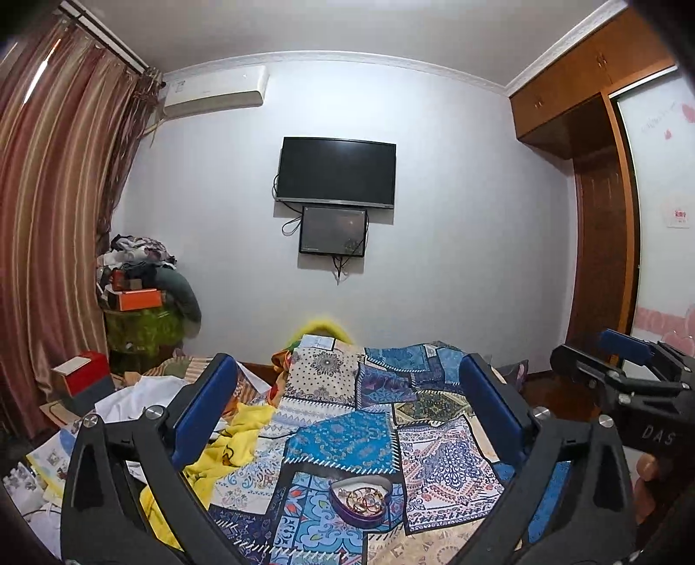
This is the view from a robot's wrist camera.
**Question:** Find the depth of the spot at pixel [463, 114].
1: 84 centimeters
2: 162 centimeters
**Answer:** 2

**Question:** What's the camera depth reading for the spot at pixel [256, 397]?
1: 100 centimeters
2: 204 centimeters
3: 418 centimeters
**Answer:** 1

**Question:** Would you say the spot at pixel [429, 121] lies more than 100 centimeters from where the camera is?
1: Yes
2: No
**Answer:** 1

**Question:** I want to know how far the spot at pixel [163, 352] is from the camera.
1: 820 centimeters
2: 125 centimeters
3: 438 centimeters
4: 235 centimeters
**Answer:** 2

**Question:** Am I right that the spot at pixel [175, 314] is closer to the camera than the spot at pixel [130, 294], or not?
1: No
2: Yes
**Answer:** 1

**Question:** Is distance camera to the spot at pixel [504, 155] smaller than 120 centimeters?
1: No
2: Yes
**Answer:** 1

**Question:** The spot at pixel [256, 397] to the spot at pixel [130, 294], how far?
1: 53 centimeters
2: 91 centimeters
3: 157 centimeters
**Answer:** 2

